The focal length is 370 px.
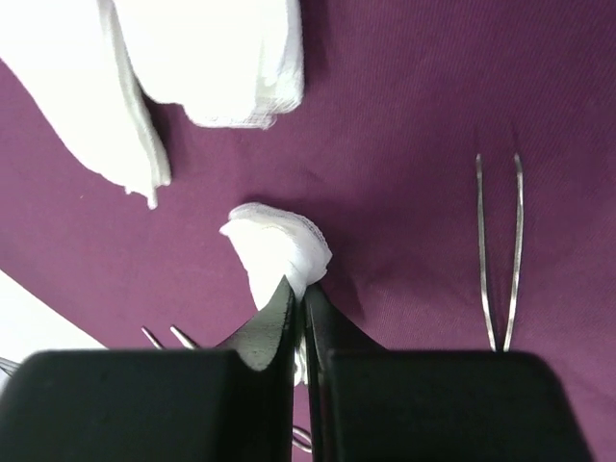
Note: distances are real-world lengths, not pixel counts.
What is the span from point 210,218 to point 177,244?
0.04m

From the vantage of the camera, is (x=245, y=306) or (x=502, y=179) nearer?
(x=502, y=179)

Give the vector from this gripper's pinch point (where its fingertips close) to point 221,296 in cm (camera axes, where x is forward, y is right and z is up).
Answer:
(5.1, -4.3, -1.6)

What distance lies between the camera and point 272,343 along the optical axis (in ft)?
0.27

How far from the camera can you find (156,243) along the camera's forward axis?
0.640 ft

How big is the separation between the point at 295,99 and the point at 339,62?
16mm

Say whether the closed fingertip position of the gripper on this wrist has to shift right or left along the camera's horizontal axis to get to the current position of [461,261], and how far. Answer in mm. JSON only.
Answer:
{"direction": "right", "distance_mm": 52}

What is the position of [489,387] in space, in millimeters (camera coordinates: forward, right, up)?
(32, 16, -14)

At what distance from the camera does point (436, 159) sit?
0.339 feet

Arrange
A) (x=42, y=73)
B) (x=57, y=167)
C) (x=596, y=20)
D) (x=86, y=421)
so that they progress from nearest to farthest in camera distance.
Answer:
(x=86, y=421)
(x=596, y=20)
(x=42, y=73)
(x=57, y=167)

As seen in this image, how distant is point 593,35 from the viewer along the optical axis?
0.07 meters

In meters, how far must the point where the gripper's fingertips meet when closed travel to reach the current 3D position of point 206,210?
0.05

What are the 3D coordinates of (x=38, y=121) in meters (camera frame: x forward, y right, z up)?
(0.174, -0.125, 0.051)

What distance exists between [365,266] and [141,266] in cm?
14.1

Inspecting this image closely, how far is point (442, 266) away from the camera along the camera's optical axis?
0.12 m

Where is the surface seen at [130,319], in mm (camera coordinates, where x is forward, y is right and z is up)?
(279, -131, -68)

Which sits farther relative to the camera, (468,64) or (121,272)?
(121,272)

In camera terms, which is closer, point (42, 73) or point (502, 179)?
point (502, 179)

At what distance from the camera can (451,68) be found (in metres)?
0.09

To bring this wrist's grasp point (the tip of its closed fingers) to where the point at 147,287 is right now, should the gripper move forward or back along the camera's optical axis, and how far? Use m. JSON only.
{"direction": "forward", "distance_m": 0.083}

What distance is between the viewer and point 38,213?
0.23m

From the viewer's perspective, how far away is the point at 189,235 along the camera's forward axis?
178 mm

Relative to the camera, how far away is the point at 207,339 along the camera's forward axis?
0.24 m

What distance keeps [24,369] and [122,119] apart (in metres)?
0.11

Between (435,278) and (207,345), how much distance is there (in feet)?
0.56

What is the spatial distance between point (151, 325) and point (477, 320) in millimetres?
224

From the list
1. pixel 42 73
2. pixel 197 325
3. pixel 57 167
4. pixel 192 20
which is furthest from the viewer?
pixel 197 325
